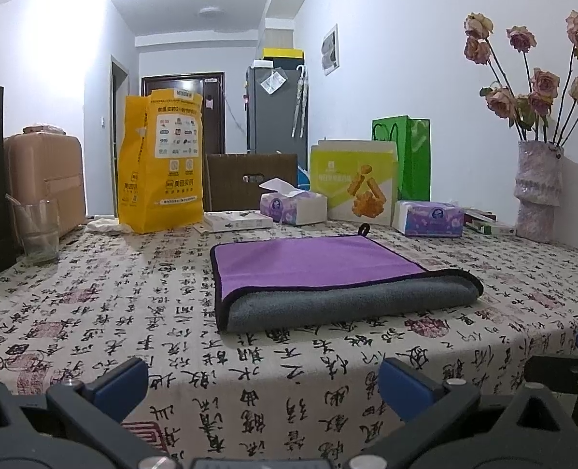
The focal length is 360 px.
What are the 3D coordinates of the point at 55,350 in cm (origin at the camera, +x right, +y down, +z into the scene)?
(-20.6, 9.8, 25.8)

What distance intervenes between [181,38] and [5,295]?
4907 millimetres

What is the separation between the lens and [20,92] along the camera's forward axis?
233.9cm

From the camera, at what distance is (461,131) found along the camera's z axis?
119.0cm

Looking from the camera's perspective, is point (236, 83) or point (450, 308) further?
point (236, 83)

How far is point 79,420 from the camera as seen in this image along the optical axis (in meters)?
0.063

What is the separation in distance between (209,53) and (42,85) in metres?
2.708

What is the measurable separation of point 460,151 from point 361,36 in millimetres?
1196

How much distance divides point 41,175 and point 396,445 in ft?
2.359

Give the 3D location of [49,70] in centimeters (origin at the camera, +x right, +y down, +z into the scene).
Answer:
(-201.7, -149.8, 238.0)

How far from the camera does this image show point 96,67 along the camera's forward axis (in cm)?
280.2

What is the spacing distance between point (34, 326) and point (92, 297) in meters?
0.091

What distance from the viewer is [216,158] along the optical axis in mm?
1520

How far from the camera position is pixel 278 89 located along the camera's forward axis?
331.3 centimetres

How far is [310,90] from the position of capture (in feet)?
10.637

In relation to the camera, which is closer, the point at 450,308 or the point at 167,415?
the point at 167,415

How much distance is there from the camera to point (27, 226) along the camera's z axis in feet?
1.603

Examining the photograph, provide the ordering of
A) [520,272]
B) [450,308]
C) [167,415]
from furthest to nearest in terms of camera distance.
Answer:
[520,272], [450,308], [167,415]

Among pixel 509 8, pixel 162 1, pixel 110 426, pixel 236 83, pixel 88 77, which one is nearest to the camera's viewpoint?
pixel 110 426

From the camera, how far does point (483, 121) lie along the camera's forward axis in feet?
3.463

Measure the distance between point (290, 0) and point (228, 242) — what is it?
355.1 centimetres

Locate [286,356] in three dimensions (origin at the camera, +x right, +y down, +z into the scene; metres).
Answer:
(-0.002, 0.096, 0.274)

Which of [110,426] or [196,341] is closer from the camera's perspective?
[110,426]
